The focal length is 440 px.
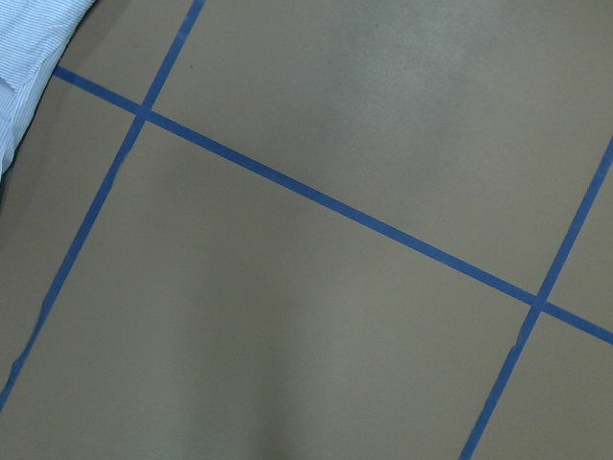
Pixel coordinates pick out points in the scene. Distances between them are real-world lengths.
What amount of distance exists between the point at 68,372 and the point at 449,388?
346mm

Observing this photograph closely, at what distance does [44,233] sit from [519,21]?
476 mm

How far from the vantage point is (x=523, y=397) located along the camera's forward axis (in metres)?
0.404

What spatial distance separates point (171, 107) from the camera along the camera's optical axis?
0.404 metres

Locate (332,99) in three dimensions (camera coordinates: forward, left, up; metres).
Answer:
(0.405, -0.023, 0.118)

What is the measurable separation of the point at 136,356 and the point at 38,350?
0.089m

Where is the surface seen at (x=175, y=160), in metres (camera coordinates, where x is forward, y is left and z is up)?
(0.403, 0.120, 0.062)

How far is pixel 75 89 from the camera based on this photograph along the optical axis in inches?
15.87

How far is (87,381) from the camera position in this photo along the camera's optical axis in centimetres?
40.0

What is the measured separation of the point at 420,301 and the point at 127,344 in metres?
0.268

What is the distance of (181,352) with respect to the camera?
1.317ft

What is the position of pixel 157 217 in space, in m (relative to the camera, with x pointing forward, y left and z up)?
(0.402, 0.136, 0.010)

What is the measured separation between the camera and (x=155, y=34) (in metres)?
0.404

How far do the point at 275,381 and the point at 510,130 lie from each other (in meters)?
0.314

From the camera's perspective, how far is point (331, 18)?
1.331 ft

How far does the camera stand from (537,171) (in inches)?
16.00

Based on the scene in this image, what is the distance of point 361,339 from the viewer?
403mm

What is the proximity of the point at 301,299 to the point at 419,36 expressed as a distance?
264 mm
